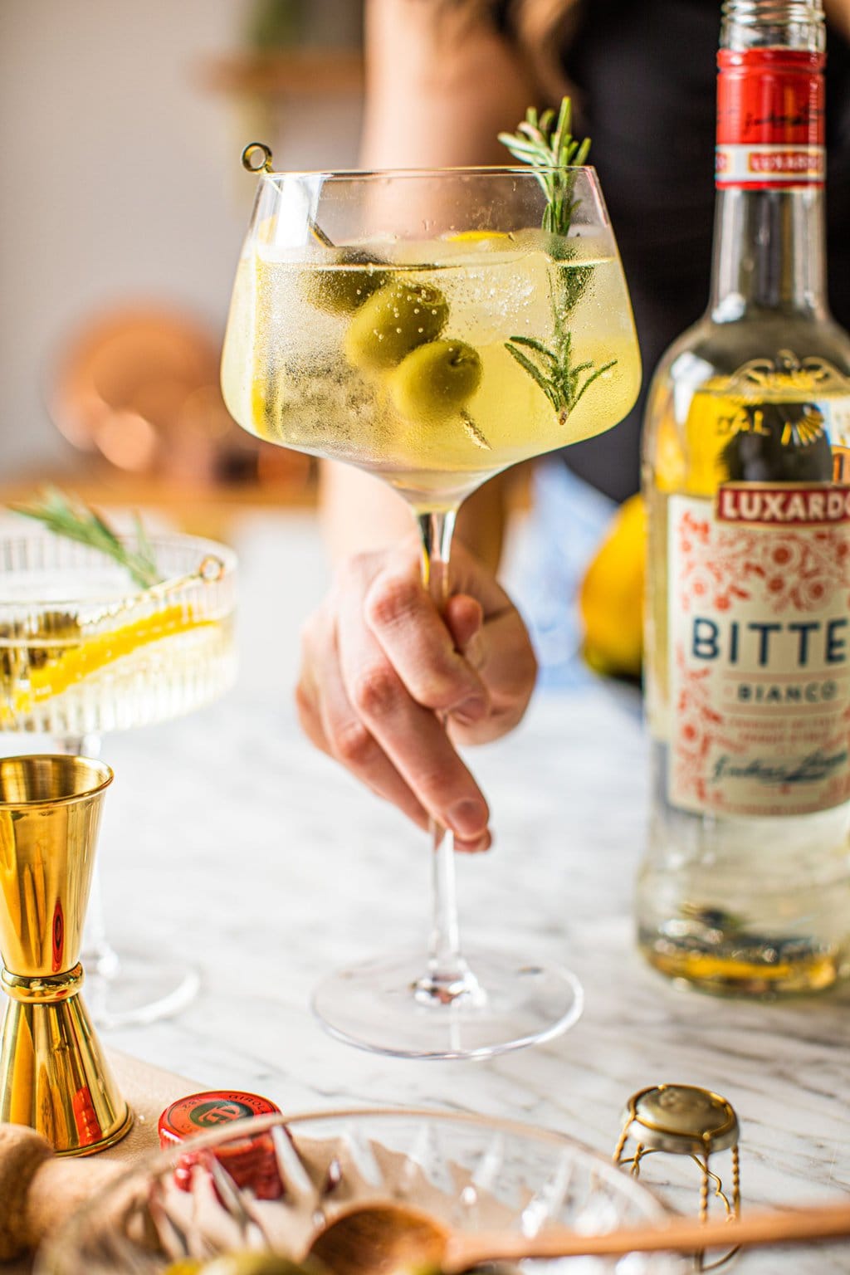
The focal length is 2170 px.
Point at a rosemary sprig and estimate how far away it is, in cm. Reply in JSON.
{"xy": [570, 278], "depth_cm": 50.6}
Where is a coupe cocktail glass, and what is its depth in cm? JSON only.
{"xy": [432, 414], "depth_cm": 50.0}
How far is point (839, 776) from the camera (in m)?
0.555
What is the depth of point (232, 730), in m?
0.761
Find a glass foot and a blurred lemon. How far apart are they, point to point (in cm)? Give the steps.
Glass foot: pixel (455, 1019), depth ≈ 54.6 cm
Blurred lemon: pixel (616, 596), depth ≈ 76.4 cm
Gap across the image ≈ 12.6 cm
Depth gap = 76.4 - 54.6 = 21.8 cm
Distance = sqrt(gap across the image^2 + depth gap^2) = sqrt(12.6^2 + 21.8^2) = 25.2 cm
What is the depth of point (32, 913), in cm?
46.8
